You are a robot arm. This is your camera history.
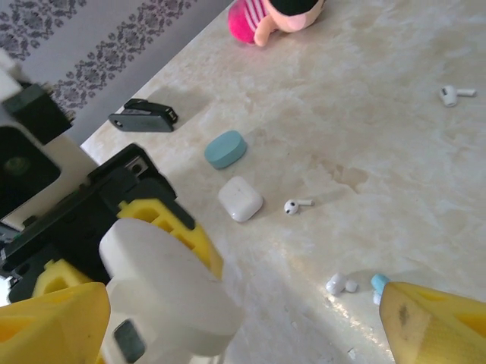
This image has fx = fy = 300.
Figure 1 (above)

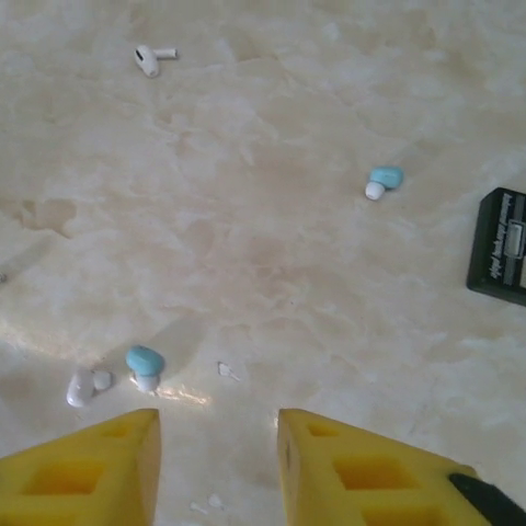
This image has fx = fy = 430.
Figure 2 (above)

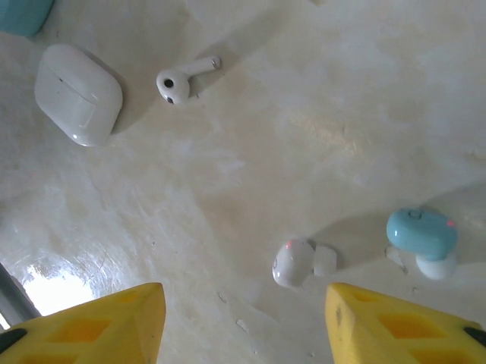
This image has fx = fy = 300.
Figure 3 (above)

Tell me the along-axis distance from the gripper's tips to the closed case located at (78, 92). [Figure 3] About 95 millimeters.
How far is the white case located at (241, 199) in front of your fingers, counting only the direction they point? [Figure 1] About 248 millimeters.
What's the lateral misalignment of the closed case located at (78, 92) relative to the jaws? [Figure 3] Left: 88 millimeters.
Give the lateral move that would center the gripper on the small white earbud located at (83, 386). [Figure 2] Left: 78 millimeters.
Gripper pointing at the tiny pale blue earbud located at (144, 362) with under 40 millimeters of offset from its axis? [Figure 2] No.
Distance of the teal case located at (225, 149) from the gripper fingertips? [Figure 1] About 330 millimeters.
